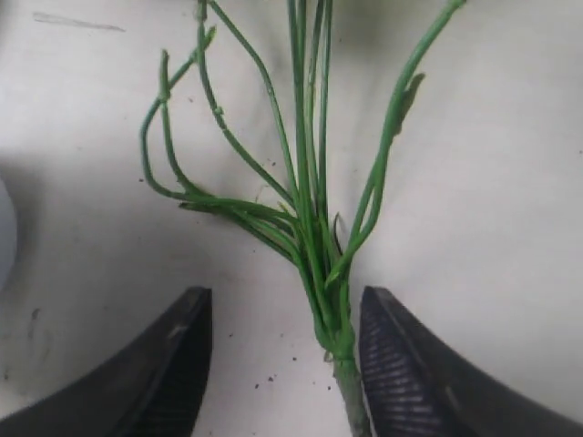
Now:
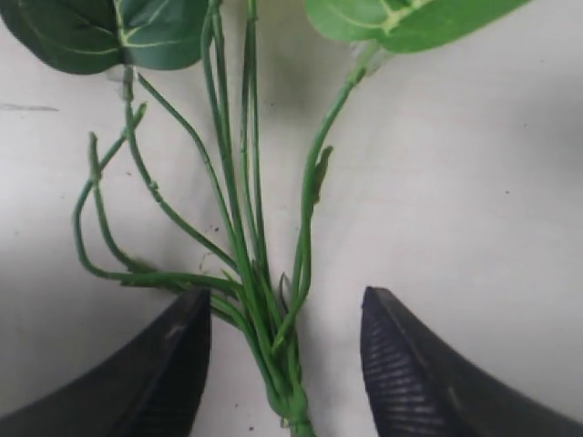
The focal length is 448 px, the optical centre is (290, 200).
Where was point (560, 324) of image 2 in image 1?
out of view
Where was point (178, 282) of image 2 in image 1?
[235, 210]
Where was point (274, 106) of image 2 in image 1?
[344, 41]
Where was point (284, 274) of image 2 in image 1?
[339, 214]
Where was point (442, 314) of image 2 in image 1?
[496, 270]
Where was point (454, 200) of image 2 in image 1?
[523, 156]
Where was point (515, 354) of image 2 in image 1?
[567, 318]
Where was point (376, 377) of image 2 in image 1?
on the gripper
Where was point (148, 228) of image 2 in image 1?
[209, 156]
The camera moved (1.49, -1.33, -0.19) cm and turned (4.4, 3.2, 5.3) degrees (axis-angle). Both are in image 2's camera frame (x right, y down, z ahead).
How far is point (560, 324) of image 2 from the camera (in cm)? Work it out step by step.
Match in image 1: out of view, so can't triangulate
Depth ≈ 21.0 cm
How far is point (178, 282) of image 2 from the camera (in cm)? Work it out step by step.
Match in image 1: (235, 210)
Lens distortion: small
With the camera's turn undone = (235, 210) rotated by (-4.4, -3.2, -5.3) degrees = (212, 251)
Parallax in x = 212 − 178 = 34 px
Pixels from centre = 212 − 290 = -78 px
Depth = (focal length × move right − pixels from centre × move ahead) / parallax = (448 × 1.49 − (-78) × (-0.19)) / 34 = (667.52 − 14.82) / 34 = 652.7 / 34 = 19.2 cm
